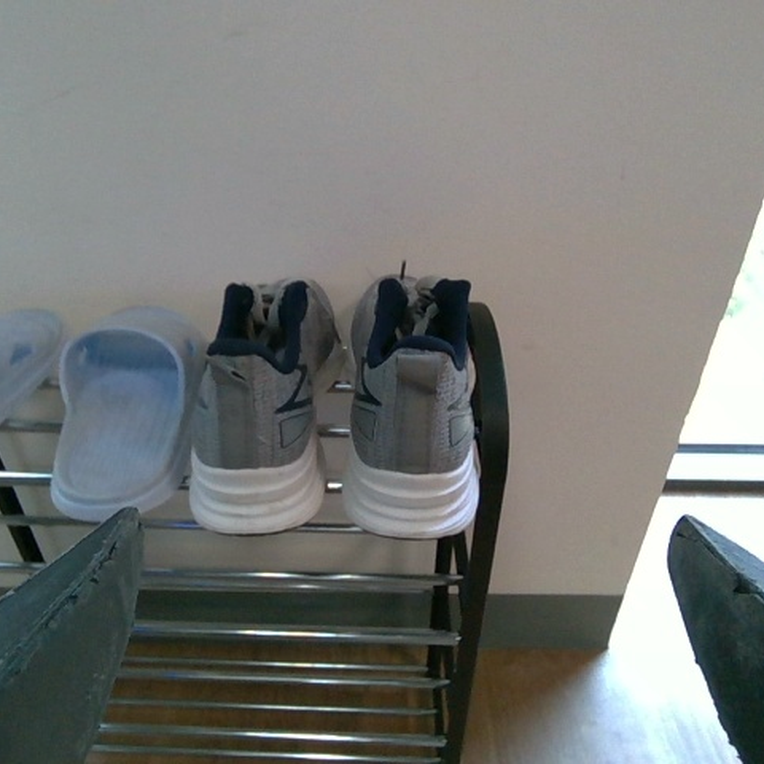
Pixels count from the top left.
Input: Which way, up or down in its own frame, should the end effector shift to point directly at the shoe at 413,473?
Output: Move the gripper down.
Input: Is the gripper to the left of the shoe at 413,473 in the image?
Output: yes
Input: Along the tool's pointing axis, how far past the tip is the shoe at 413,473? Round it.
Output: That'd be 0.21 m.
